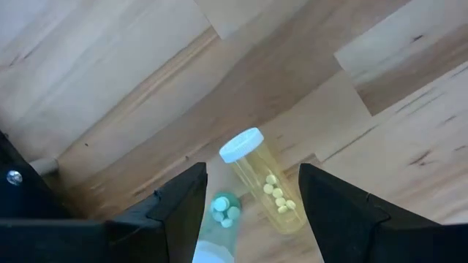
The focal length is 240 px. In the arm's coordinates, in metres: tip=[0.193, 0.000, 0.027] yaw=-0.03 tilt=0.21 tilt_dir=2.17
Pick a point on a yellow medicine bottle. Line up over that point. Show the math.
Yellow medicine bottle: at (267, 185)
Going straight down, the gripper lands at: (259, 153)
Offset right in the image ≈ 0.005 m
Offset up in the image ≈ -0.023 m
Image right, in the arm's axes = (cos(yaw), sin(yaw)) = (cos(-0.03), sin(-0.03)) = (1.000, -0.030)
Image up, in the arm's axes = (-sin(yaw), cos(yaw)) = (0.030, 1.000)
Move = offset right × image right + offset up × image up = 0.005 × (1.000, -0.030) + (-0.023) × (0.030, 1.000) = (0.004, -0.023) m
Target = tip + move = (0.193, 0.000) + (0.004, -0.023) = (0.197, -0.023) m
Distance to move = √(0.004² + (-0.023)²) = 0.023 m
Lined up to begin with (within 0.02 m)? 0.023 ≥ 0.02, so no
